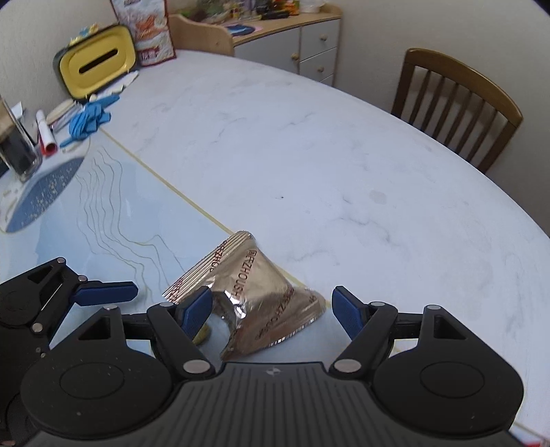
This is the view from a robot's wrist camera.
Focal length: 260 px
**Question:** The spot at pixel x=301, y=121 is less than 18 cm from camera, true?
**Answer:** nope

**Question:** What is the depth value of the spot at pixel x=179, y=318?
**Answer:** Roughly 9.2 cm from the viewpoint.

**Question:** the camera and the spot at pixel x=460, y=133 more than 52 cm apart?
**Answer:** yep

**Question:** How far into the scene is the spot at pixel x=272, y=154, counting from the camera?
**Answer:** Depth: 29.7 cm.

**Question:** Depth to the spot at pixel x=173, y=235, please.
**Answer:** 24.1 cm, roughly.

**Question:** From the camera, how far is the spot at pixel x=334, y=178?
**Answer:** It's roughly 27.6 cm from the lens.

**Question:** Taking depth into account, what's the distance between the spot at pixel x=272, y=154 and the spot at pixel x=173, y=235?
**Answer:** Looks like 14.7 cm.

